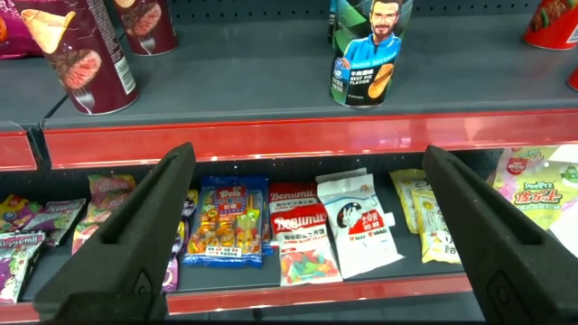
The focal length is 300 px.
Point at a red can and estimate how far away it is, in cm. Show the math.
Location: (145, 16)
Endpoints: (126, 30), (170, 17)
Apparent size = sqrt((170 - 126)^2 + (30 - 17)^2) = 46 px
Physical size ≈ 6.0 cm
Depth = focal length * physical size / apparent size = 300 * 6.0 / 46 = 39.1 cm
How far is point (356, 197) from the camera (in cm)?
68.3
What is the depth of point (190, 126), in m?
0.30
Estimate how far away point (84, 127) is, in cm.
29.9
